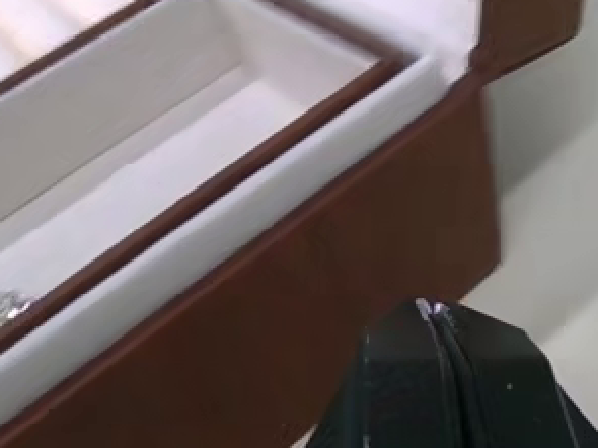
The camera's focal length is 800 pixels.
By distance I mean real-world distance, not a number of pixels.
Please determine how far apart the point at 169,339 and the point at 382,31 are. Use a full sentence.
Between the point at 169,339 and the point at 382,31, the distance is 66 mm.
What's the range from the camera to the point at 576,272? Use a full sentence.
The camera is separated from the point at 576,272 by 165 mm.
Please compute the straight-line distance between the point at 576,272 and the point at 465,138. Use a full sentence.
The actual distance between the point at 576,272 and the point at 465,138 is close to 48 mm.
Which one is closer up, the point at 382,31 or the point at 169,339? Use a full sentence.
Between the point at 169,339 and the point at 382,31, the nearer to the camera turns out to be the point at 169,339.
